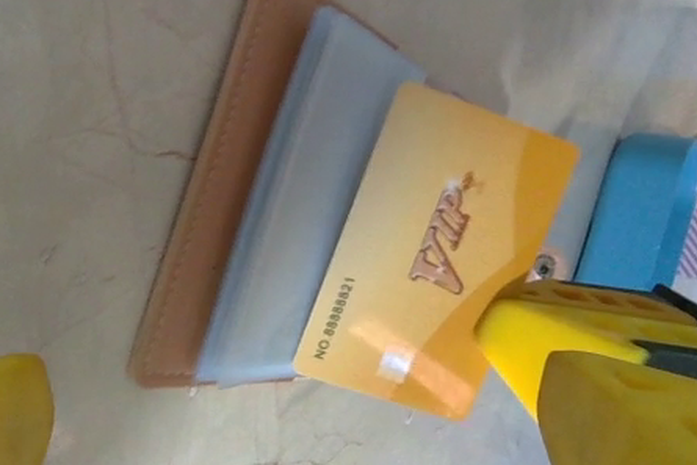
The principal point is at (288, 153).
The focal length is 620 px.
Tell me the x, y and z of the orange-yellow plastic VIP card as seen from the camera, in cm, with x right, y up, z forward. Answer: (4.6, -0.9, 16.4)
